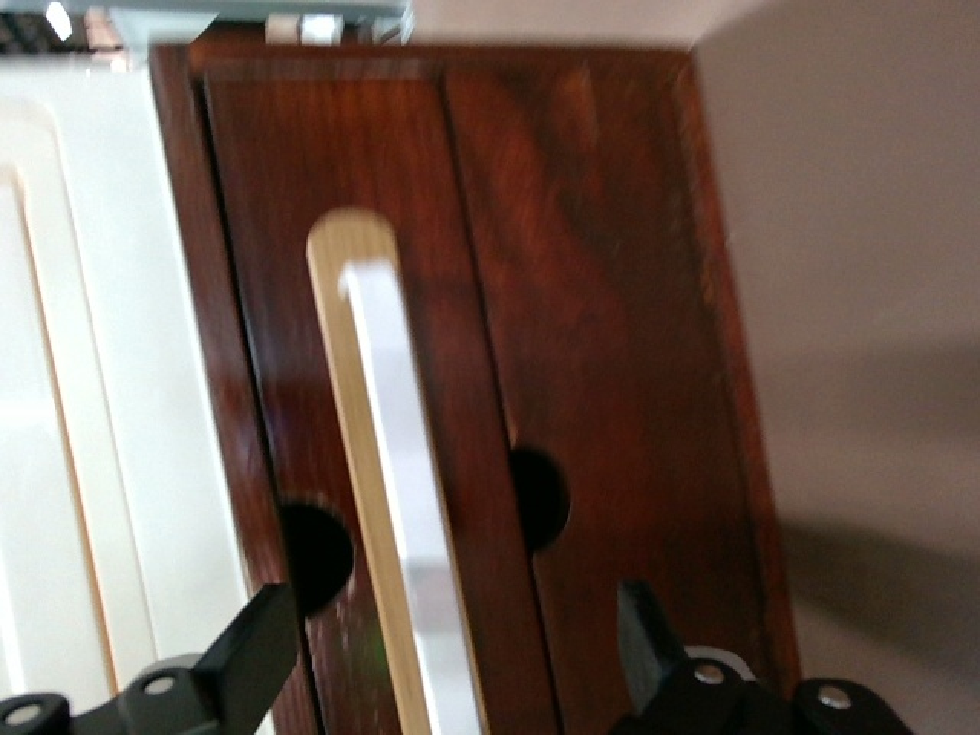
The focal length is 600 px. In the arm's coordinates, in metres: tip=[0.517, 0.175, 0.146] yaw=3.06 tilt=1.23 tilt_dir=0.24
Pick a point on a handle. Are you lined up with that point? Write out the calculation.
Handle: at (401, 507)
Going straight down, the gripper lands at: (839, 455)
Error right in the image ≈ -0.014 m
Error up in the image ≈ 0.012 m, ignoring height (the point only appears below the landing spot because of the viewpoint)
Image right, in the arm's axes = (cos(yaw), sin(yaw)) = (cos(3.06), sin(3.06)) = (-0.997, 0.082)
Image up, in the arm's axes = (-sin(yaw), cos(yaw)) = (-0.082, -0.997)
Move = error right · image right + error up · image up = -0.014 · (-0.997, 0.082) + 0.012 · (-0.082, -0.997) = (0.013, -0.013) m
New position = tip + move = (0.517, 0.175) + (0.013, -0.013) = (0.530, 0.162) m
Length of the move = √(0.013² + (-0.013)²) = 0.018 m
Lined up (within 0.02 m)? 0.018 < 0.02, so yes
